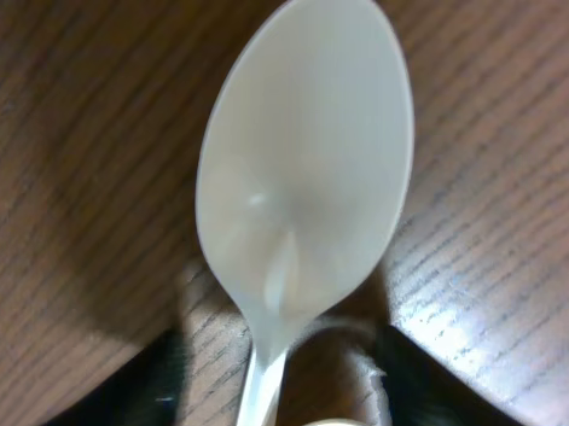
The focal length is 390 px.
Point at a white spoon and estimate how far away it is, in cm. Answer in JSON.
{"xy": [307, 151], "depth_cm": 7.6}
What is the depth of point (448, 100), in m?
0.075
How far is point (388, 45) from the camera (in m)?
0.071
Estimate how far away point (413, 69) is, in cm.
7.3
